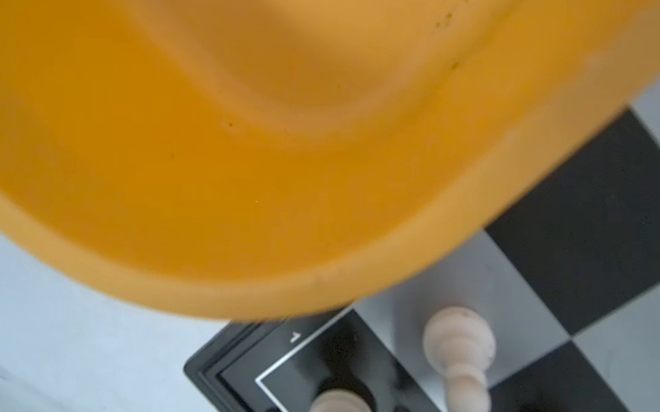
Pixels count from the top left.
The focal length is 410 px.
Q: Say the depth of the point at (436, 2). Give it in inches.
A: 3.6 inches
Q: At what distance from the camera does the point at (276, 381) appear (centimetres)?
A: 11.3 centimetres
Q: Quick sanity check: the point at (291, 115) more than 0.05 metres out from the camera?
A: yep
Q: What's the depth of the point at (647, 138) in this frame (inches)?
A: 3.1 inches
